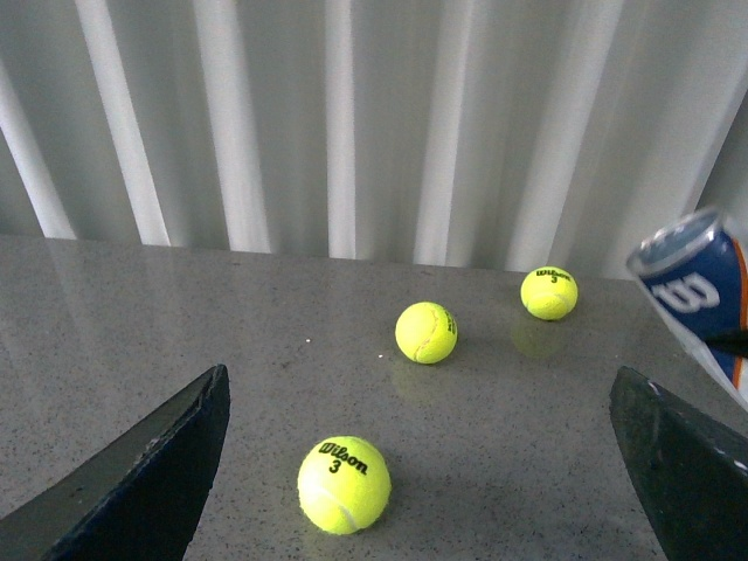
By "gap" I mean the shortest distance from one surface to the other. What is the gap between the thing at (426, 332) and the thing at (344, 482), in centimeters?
Approximately 15.5 cm

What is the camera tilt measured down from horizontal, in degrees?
Approximately 30 degrees

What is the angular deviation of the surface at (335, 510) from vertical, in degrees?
Approximately 19 degrees

